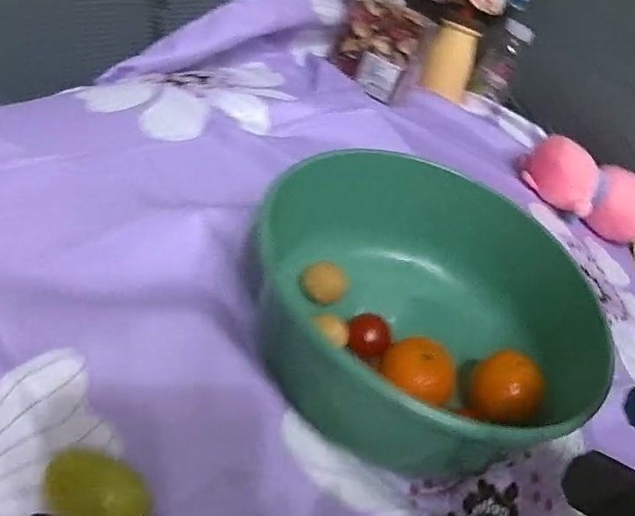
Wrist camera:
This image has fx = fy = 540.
depth of the green grape @ (x=96, y=489)
Answer in cm. Leave out the unit.
Answer:
18.3
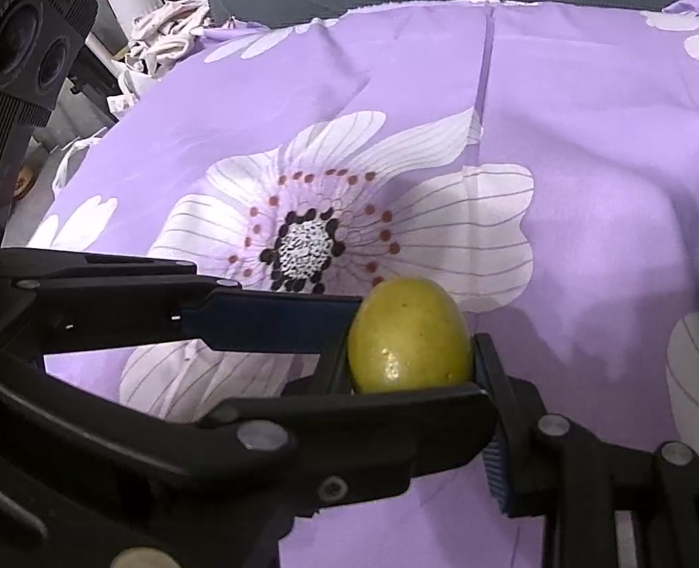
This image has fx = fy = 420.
depth of the purple flowered cloth @ (x=582, y=123)
Answer in cm. Leave out the unit.
Answer:
22.3
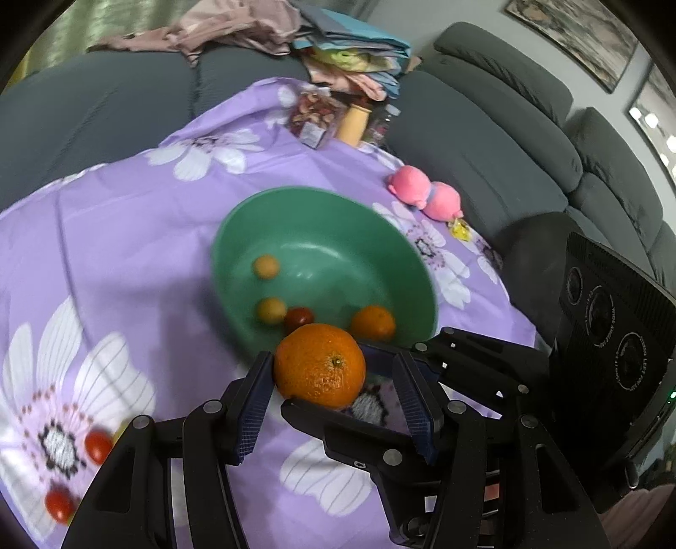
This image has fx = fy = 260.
depth of the pink plush toy @ (x=422, y=190)
Answer in cm. Leave out the unit.
Answer:
50.6
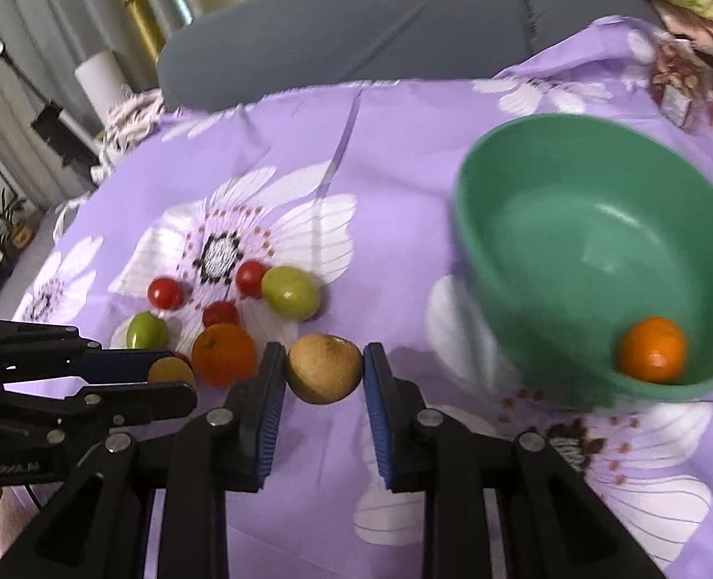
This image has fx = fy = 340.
depth of the tan round fruit @ (x=325, y=368)
Answer in cm. Leave out the unit.
Answer:
10.8
